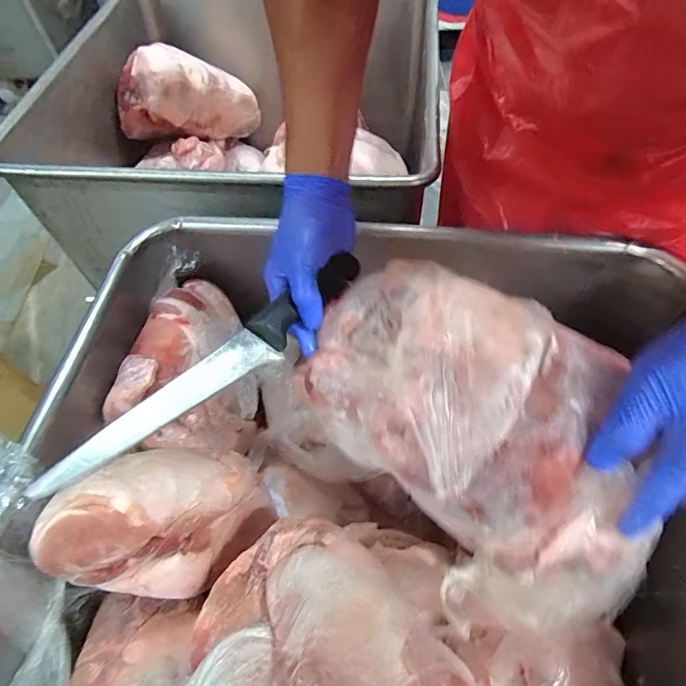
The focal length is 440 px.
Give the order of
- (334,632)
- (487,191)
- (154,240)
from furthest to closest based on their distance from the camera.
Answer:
(487,191) > (154,240) > (334,632)

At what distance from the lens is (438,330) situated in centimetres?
33.6

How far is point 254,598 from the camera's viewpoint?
0.399 meters

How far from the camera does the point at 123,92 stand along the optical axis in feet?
2.848

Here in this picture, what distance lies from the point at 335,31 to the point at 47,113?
60.7 centimetres

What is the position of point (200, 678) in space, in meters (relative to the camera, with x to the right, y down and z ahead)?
(-0.117, 0.276, 0.363)

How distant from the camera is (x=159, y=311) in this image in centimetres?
54.2

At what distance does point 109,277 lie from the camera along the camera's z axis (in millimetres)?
508

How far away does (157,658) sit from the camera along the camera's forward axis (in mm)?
432

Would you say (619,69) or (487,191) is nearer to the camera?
(619,69)

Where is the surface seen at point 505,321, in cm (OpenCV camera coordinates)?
(11.8, -1.6, 32.0)

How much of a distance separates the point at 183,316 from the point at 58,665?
370 mm

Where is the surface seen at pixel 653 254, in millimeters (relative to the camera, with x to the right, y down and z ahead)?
(335, -96, 475)

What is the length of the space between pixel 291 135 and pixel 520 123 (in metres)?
0.262

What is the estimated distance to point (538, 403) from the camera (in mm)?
298

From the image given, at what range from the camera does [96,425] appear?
0.497 metres

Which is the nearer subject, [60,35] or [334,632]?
[334,632]

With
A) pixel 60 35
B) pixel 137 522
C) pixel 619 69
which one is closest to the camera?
pixel 619 69

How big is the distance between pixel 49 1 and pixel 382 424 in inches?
74.46

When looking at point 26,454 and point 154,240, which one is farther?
point 154,240

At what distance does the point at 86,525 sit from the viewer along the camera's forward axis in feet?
1.222

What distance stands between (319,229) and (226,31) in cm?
92.7

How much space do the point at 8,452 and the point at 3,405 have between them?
0.967 metres
